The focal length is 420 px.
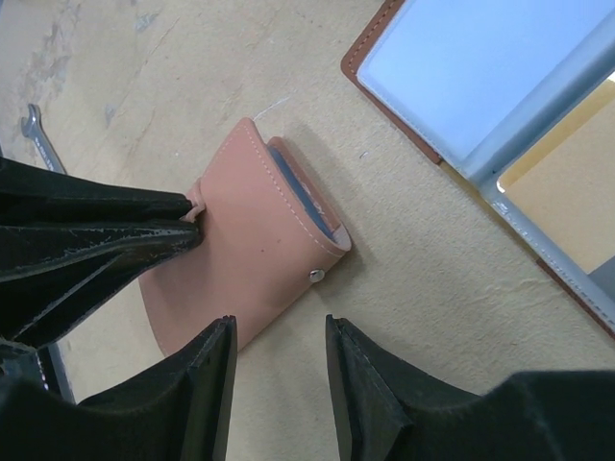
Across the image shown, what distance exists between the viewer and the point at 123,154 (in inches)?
11.37

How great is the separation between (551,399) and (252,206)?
0.477 feet

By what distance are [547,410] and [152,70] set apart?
29.4 cm

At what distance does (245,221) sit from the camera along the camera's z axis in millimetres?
173

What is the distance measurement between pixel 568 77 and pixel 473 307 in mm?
74

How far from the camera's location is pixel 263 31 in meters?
0.21

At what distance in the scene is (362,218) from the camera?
0.17 m

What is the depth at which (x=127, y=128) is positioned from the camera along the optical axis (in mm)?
288

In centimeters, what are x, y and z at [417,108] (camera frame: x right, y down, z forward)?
(3.7, -4.2, 14.4)

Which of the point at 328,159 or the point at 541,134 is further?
the point at 328,159

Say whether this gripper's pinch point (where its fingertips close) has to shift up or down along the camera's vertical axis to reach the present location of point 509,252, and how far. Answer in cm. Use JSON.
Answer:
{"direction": "up", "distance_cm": 2.1}

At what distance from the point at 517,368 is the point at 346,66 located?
0.12 m

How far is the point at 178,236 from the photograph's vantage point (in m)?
0.17

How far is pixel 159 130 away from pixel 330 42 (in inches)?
5.18

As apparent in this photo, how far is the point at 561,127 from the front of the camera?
116 millimetres

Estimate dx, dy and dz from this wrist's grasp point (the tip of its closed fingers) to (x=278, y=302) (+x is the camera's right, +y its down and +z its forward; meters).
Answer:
(-0.003, 0.002, 0.026)

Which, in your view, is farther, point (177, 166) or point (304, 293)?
point (177, 166)

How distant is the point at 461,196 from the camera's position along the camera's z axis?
0.15 meters

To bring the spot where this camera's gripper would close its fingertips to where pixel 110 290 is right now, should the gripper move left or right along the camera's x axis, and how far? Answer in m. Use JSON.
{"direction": "left", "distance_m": 0.074}

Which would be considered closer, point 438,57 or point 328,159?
point 438,57

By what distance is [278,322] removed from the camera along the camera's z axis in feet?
0.63

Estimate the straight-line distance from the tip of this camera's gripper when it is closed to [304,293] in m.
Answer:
0.04

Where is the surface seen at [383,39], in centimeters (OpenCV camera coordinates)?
(2.7, -6.8, 15.1)

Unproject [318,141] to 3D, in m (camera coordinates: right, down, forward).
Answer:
(0.005, -0.039, 0.185)

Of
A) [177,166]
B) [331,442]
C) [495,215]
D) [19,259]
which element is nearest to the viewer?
[19,259]

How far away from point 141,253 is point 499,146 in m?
0.14

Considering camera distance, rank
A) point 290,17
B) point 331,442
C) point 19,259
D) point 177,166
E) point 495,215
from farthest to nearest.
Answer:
point 177,166 → point 290,17 → point 331,442 → point 495,215 → point 19,259
